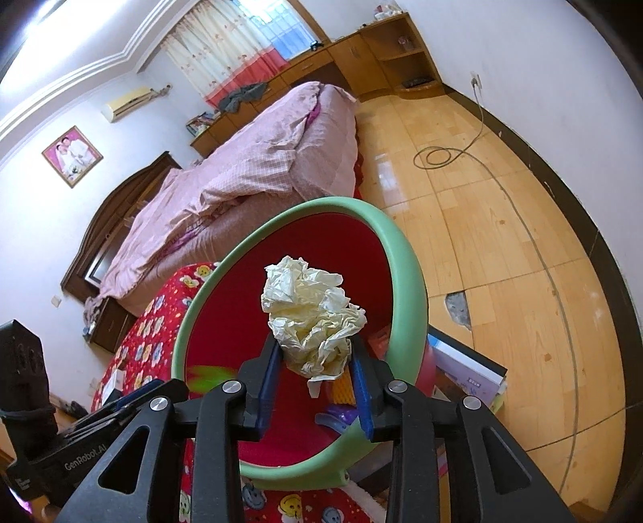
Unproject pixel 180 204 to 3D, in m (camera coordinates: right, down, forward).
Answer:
(-0.841, -0.435, 1.339)

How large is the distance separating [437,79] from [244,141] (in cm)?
164.1

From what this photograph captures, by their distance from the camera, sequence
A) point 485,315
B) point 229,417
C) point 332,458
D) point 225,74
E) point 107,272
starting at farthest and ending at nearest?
point 225,74 → point 107,272 → point 485,315 → point 332,458 → point 229,417

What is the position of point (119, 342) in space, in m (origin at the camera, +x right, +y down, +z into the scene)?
(-1.569, 0.541, 1.473)

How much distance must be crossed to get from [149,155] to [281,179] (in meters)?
2.859

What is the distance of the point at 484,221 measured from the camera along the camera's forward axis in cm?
73.2

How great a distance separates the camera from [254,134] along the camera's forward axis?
1.215m

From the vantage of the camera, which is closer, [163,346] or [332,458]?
[332,458]

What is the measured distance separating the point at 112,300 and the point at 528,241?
251.1 cm

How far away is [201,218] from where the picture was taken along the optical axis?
33.37 inches

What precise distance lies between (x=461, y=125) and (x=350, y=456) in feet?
5.488

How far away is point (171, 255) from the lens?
3.252 feet

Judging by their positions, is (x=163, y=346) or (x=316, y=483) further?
(x=163, y=346)

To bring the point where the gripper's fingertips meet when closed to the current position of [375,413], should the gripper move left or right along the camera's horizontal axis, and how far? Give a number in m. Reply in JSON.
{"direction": "right", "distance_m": 0.018}

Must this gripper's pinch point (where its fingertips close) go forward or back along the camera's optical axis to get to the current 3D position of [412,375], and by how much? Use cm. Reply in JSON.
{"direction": "back", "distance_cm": 2.2}

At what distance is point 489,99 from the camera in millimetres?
776

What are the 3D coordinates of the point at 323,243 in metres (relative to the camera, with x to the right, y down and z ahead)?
(0.008, -0.032, 0.252)

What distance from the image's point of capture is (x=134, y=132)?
2.106 m

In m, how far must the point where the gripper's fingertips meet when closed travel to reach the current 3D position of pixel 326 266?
0.154

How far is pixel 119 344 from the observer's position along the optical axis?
1.475m

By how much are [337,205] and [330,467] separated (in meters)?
0.183

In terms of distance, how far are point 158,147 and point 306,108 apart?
2563 millimetres

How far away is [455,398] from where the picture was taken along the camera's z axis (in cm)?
26.6

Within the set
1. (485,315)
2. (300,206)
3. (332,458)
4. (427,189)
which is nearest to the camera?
(332,458)

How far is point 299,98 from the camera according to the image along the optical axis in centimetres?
120.9

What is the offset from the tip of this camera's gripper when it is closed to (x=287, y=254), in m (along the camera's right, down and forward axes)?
(-0.033, -0.059, 0.145)

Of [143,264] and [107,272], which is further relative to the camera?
[107,272]
